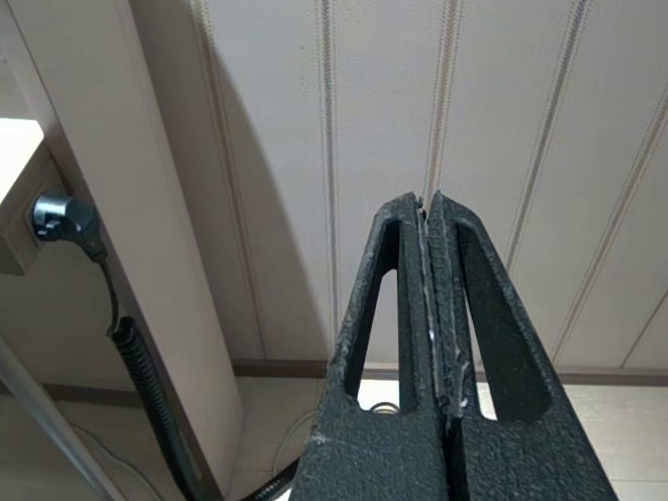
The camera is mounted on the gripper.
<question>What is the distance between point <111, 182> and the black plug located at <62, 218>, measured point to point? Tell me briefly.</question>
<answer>Straight-line distance, point <111, 182> to the black plug located at <62, 218>: 8.8cm.</answer>
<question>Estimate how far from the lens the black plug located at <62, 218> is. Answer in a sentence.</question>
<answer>As far as I can tell, the black plug located at <62, 218> is 46.5cm from the camera.</answer>
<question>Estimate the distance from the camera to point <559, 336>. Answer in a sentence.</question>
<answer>Looking through the camera, point <559, 336> is about 97.6cm away.</answer>
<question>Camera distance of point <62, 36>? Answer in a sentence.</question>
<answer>In camera coordinates, point <62, 36> has a depth of 45.7cm.</answer>
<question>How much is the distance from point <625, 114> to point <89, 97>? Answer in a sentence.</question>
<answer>The 3D distance between point <625, 114> and point <89, 97> comes to 50.2cm.</answer>
